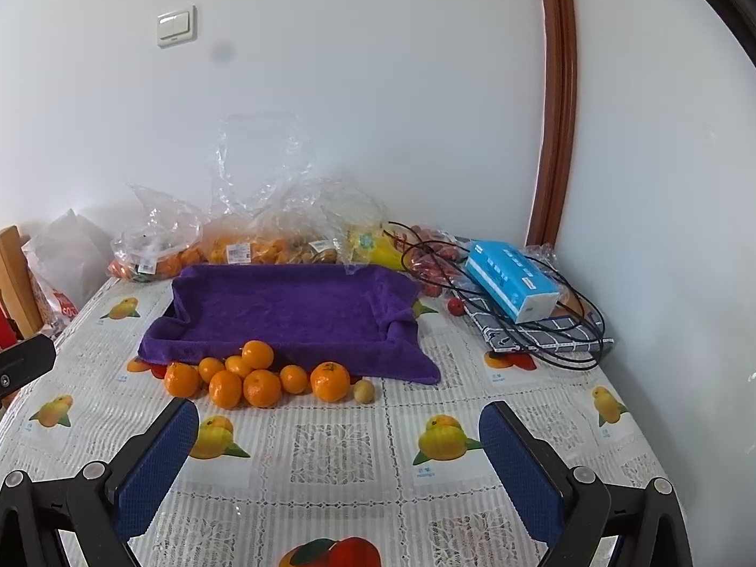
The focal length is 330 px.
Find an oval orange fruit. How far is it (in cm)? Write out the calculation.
Location: (262, 388)
Endpoints: (243, 388), (281, 388)
Apparent span = 281 - 243 = 38 px
Physical span ≈ 4.1 cm
Depth = focal length × physical span / apparent span = 330 × 4.1 / 38 = 35.6 cm
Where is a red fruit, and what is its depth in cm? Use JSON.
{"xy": [456, 306], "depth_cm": 48.6}
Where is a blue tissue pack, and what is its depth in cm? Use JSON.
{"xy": [528, 296], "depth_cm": 41.7}
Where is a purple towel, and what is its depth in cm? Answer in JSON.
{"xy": [316, 313], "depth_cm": 49.0}
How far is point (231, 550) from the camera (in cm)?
21.1
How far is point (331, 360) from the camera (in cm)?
38.4
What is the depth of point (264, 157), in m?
0.50
